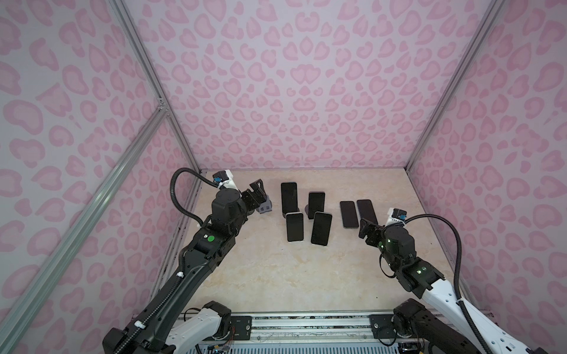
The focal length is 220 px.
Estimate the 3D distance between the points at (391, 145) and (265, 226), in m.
0.77
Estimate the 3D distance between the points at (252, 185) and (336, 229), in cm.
52.2
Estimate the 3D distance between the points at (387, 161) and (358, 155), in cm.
18.0
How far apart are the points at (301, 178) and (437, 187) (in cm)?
65.9
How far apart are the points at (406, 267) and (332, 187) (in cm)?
60.9
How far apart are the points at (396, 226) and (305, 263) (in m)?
0.41
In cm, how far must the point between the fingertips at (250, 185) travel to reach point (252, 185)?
9.6
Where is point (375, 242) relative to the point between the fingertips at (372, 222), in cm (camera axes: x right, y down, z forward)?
-2.4, 4.8, -9.2
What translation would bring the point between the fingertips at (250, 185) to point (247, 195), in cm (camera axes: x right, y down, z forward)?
1.0, 2.9, -10.4
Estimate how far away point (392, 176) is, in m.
1.21
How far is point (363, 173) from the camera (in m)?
1.22
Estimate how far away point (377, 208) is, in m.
1.07
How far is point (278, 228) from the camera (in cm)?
99.9
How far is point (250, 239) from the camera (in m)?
0.97
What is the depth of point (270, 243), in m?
0.95
